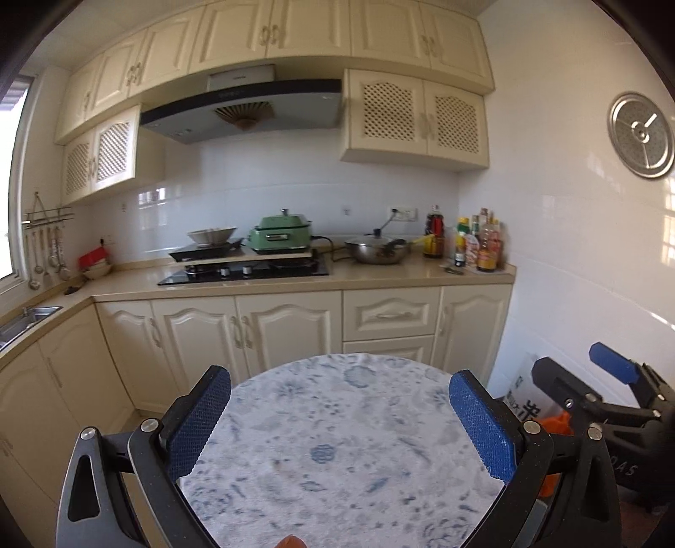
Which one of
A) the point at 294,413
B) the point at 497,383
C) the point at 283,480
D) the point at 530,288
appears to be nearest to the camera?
the point at 283,480

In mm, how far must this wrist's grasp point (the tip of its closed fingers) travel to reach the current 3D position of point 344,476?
160

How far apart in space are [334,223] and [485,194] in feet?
2.28

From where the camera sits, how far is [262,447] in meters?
0.24

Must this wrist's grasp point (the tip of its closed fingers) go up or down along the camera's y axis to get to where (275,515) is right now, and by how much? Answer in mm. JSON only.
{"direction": "down", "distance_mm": 155}

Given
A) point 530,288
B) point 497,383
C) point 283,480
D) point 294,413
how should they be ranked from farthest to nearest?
point 497,383, point 530,288, point 294,413, point 283,480

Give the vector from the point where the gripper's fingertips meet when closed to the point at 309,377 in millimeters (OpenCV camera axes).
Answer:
(-41, 85, 236)

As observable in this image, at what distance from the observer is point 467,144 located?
859mm

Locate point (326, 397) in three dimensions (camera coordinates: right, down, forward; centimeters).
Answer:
(-1.5, 13.4, 32.5)

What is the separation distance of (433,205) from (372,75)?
2.198ft

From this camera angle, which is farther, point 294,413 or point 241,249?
point 241,249

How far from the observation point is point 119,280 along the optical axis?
880 millimetres

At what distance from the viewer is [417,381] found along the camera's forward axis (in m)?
0.35

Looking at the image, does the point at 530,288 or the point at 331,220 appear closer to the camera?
the point at 530,288

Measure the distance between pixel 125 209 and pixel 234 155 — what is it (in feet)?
2.28

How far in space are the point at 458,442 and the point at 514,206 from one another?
0.93 metres

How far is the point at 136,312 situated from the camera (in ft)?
2.51

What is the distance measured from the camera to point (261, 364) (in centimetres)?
86.6

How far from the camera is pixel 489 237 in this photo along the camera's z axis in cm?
86.9

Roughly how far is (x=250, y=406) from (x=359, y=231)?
3.244 ft

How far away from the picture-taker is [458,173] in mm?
1123

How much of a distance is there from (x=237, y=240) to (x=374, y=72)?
34.46 inches

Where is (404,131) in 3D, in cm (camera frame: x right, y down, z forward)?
(24.5, -60.2, 82.5)

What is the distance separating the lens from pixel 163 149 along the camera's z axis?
0.95 m

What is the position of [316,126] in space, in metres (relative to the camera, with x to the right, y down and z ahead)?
(-0.090, -0.705, 0.948)

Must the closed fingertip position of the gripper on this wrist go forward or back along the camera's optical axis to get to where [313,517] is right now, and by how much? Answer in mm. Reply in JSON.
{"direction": "forward", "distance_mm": 33}

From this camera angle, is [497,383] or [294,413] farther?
[497,383]
